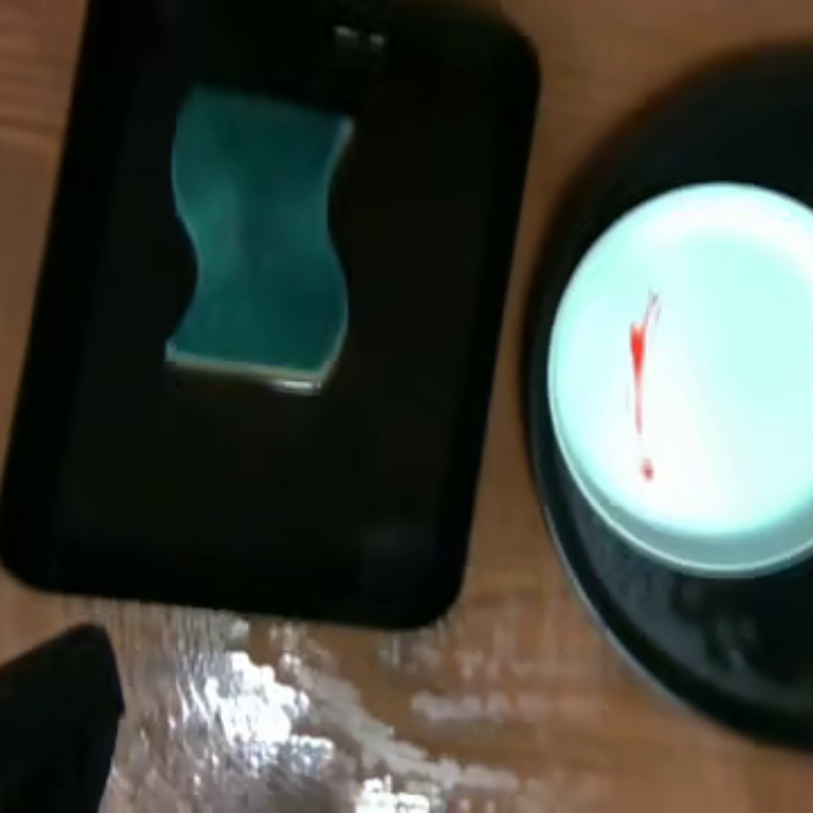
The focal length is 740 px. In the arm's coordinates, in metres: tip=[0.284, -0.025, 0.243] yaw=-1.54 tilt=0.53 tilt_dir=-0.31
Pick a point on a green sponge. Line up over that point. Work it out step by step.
Green sponge: pixel (263, 238)
Where the gripper would land: (363, 501)
Error right in the picture ≈ -0.047 m
Error up in the picture ≈ 0.113 m
Picture right, in the arm's axes = (cos(yaw), sin(yaw)) = (cos(-1.54), sin(-1.54)) = (0.031, -1.000)
Picture up, in the arm's axes = (-sin(yaw), cos(yaw)) = (1.000, 0.031)
Move = error right × picture right + error up × picture up = -0.047 × (0.031, -1.000) + 0.113 × (1.000, 0.031) = (0.112, 0.051) m
New position = tip + move = (0.284, -0.025) + (0.112, 0.051) = (0.396, 0.026) m
Distance to move = √(0.112² + 0.051²) = 0.123 m
Lined up before moving (within 0.02 m)? 0.123 ≥ 0.02, so no
